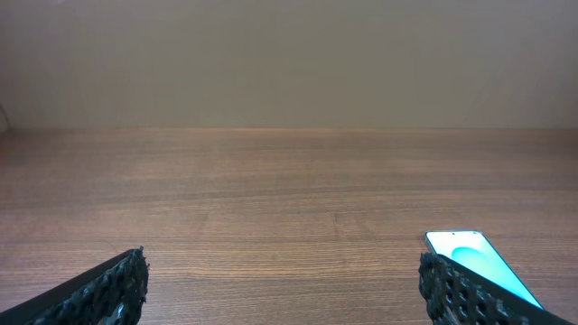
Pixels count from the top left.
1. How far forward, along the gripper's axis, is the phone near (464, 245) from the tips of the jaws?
Along where the gripper points, the separation between its tips and the phone near (464, 245) is 18 centimetres.
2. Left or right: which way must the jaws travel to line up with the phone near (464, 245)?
Relative to the gripper, the phone near (464, 245) is on the right.
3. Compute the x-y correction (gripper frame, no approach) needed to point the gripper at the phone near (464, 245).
To center the phone near (464, 245) on the tool axis, the gripper moves 20 centimetres right and 16 centimetres down.
